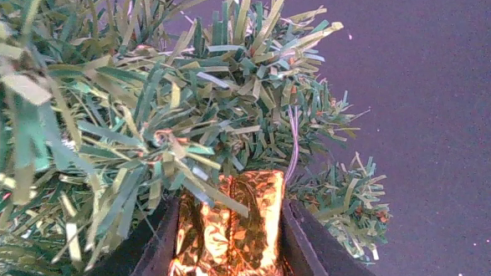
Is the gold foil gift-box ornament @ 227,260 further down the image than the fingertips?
Yes.
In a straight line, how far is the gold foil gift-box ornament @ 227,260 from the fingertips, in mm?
17 millimeters, roughly.
